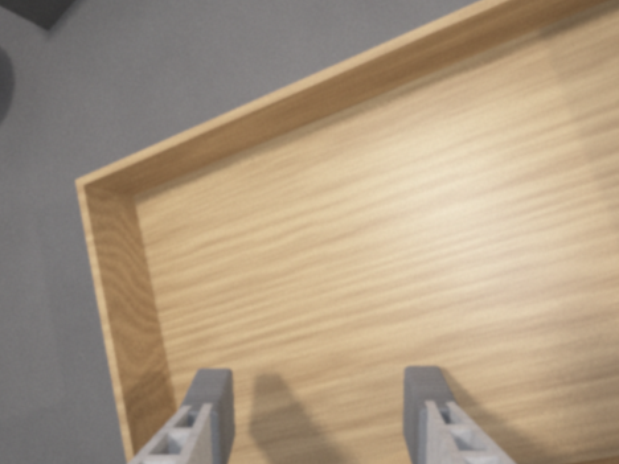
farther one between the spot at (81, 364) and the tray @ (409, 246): spot at (81, 364)
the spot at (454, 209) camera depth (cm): 14.2
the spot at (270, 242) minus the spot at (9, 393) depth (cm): -3.8
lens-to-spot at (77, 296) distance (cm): 19.1
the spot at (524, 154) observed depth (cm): 13.7
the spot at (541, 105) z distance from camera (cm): 13.6
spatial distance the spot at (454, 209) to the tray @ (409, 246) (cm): 1.5
